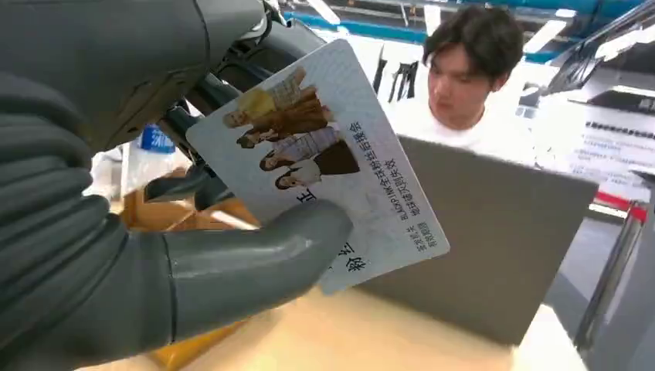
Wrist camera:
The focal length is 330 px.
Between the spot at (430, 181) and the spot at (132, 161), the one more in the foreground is the spot at (430, 181).
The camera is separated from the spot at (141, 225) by 44.2 centimetres.
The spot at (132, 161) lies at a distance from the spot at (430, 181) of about 53.2 centimetres.
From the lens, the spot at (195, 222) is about 40.5 centimetres away.
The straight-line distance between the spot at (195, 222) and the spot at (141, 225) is 9.7 centimetres.
